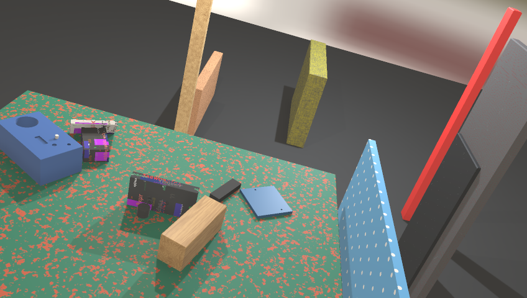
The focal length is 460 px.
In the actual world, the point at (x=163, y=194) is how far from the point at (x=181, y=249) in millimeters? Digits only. 172
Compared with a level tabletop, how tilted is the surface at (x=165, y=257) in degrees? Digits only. 90
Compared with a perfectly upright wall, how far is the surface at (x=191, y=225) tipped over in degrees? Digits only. 90
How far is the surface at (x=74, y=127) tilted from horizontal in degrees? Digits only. 53
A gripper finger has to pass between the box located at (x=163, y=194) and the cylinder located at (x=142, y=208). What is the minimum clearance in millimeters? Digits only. 6
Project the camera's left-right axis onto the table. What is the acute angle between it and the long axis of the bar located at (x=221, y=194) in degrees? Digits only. 58
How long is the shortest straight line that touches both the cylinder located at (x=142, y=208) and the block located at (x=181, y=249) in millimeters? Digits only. 87
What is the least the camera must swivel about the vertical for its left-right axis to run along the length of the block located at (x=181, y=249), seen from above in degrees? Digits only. 65
